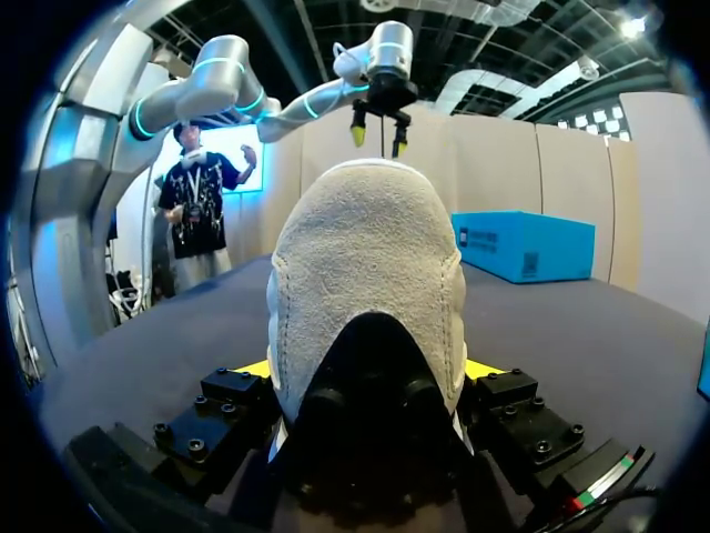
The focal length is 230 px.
how far away is point [236, 245] from the camera in this shot
1: 97.3 cm
2: 186.1 cm
Answer: 2
distance camera point [543, 320]
1: 36.9 cm
2: 22.9 cm
3: 59.5 cm
Answer: 2
From where the camera sits, does point [216, 391] lie nearer than point [475, 205]?
1: No
2: Yes
Answer: 2
How far does point [385, 324] lie from the point of view of this shot?
1: 26.7 cm
2: 13.3 cm
3: 6.7 cm
Answer: 3
Work out how far point [216, 391] is from point [475, 205].
1: 82.7 cm
2: 201.4 cm
3: 314.4 cm
4: 129.0 cm
Answer: 2
How far off is point [524, 158] from whoever took this picture?
1: 150.6 cm
2: 74.9 cm
3: 37.2 cm
4: 18.5 cm
Answer: 1
does point [225, 402] exceed 3.6 cm in distance from the camera
1: No
2: Yes
Answer: 2
